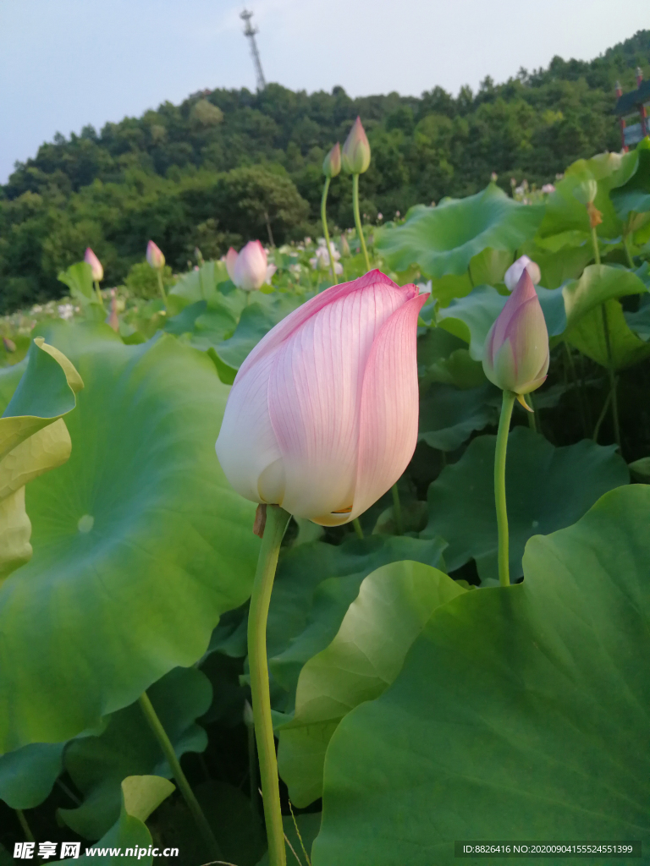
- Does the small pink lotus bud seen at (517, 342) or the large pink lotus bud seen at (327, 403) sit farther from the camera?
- the small pink lotus bud
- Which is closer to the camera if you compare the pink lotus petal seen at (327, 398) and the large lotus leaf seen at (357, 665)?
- the pink lotus petal
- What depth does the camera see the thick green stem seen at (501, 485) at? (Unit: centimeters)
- 48.7 centimeters
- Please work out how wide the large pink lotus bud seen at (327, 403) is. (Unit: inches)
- 3.7 inches
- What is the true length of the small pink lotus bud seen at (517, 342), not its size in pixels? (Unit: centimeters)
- 7.9 centimeters
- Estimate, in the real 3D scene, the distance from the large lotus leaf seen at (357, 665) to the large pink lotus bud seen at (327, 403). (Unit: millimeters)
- 197 millimeters
